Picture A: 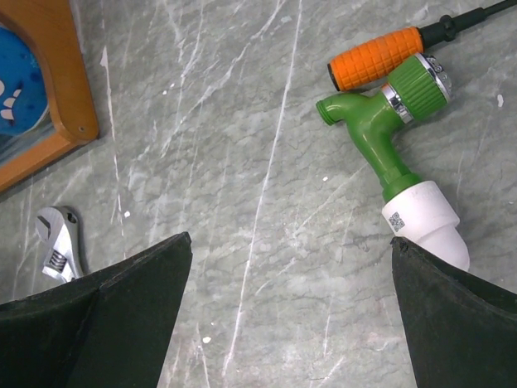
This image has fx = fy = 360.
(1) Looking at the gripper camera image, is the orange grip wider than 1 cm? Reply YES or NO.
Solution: YES
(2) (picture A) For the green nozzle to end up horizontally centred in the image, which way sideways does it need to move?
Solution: left
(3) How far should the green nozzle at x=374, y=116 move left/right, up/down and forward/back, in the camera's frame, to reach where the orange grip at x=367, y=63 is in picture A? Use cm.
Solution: 0.4 cm left; 3.8 cm up; 0.7 cm forward
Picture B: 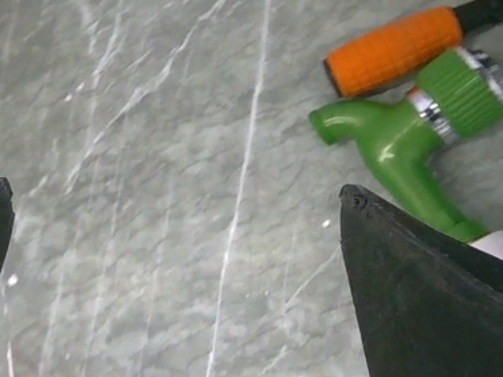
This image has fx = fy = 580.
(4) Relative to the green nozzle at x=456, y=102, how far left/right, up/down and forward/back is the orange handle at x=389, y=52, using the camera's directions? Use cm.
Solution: 2.1 cm left; 2.4 cm up; 2.5 cm forward
